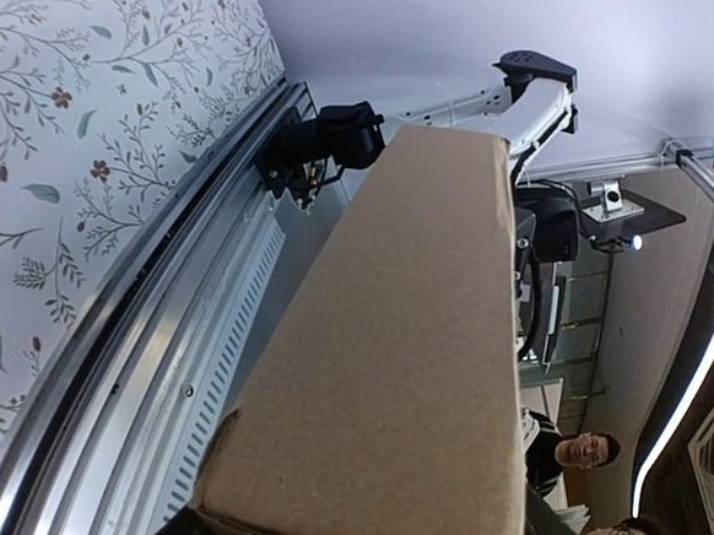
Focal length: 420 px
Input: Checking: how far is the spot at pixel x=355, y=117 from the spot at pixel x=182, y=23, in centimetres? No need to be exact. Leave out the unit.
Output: 24
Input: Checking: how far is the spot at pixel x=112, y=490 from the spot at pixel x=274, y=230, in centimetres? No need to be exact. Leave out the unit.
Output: 37
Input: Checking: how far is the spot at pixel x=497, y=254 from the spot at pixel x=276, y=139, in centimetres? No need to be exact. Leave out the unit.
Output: 51
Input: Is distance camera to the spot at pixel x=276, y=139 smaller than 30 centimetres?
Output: no
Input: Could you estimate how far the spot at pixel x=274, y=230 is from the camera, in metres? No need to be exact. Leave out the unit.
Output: 0.53
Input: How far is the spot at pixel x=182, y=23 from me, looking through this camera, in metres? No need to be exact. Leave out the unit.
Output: 0.38
